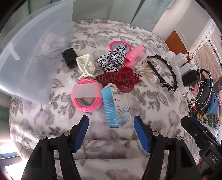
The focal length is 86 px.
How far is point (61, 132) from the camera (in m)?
0.148
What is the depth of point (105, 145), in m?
0.139
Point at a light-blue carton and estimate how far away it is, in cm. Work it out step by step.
Position in the image: (116, 108)
Edge pixels: (112, 85), (120, 126)
Size in the image = sqrt((120 - 112)^2 + (126 - 85)^2) = 42 px
Real size: about 7.1 cm
Depth = focal length * real size / size in the image = 86 * 7.1 / 42 = 14.5 cm
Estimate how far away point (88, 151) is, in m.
0.131
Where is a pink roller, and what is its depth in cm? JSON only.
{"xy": [134, 55], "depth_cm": 21.3}
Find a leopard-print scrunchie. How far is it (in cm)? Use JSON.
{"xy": [111, 59], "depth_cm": 17.8}
